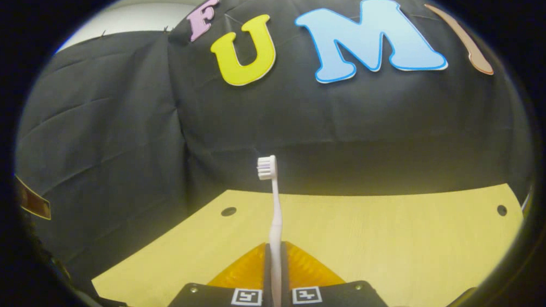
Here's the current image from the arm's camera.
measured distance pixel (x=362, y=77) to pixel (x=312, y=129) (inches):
8.6
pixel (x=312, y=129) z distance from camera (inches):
19.1
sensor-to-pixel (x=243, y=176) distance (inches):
27.9
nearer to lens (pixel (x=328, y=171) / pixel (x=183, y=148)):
pixel (x=328, y=171)
